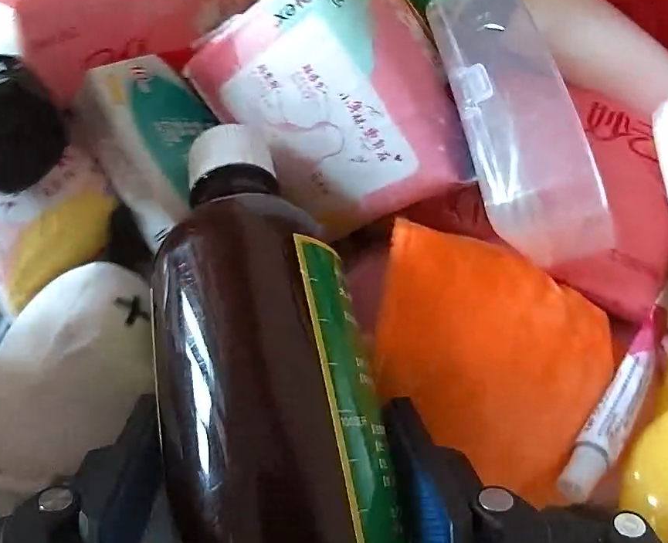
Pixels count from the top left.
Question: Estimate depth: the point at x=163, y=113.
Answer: Close to 13.6 cm.

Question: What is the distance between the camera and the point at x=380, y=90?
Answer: It's 12.3 cm away.

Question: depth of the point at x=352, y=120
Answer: Its depth is about 12.8 cm.

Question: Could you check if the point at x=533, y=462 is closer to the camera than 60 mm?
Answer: no

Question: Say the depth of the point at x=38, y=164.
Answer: Somewhere near 11.0 cm.

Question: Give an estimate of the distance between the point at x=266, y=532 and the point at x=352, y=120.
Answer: Estimated: 10.4 cm.

